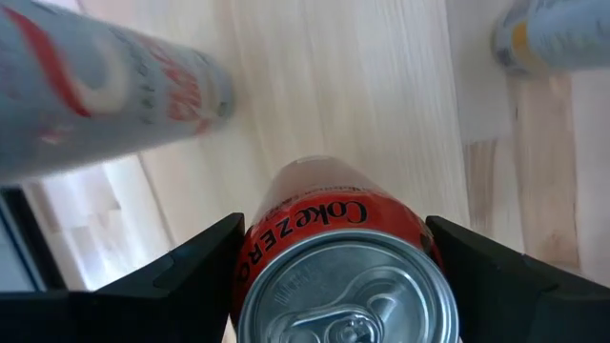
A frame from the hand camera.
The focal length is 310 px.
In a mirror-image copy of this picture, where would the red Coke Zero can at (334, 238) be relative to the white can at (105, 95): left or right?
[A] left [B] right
A
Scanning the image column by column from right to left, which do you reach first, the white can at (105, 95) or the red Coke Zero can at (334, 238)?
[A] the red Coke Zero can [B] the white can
A
